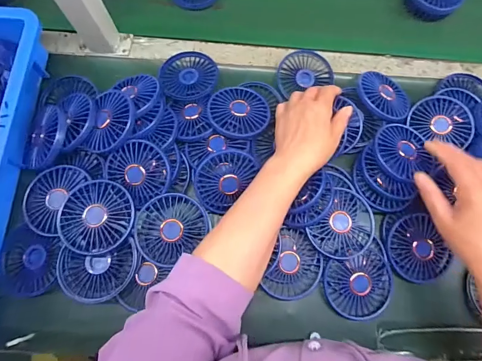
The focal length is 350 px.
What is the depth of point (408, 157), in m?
0.461
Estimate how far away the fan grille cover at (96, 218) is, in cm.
42.8
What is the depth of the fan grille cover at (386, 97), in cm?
51.7
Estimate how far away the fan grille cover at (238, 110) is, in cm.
49.7
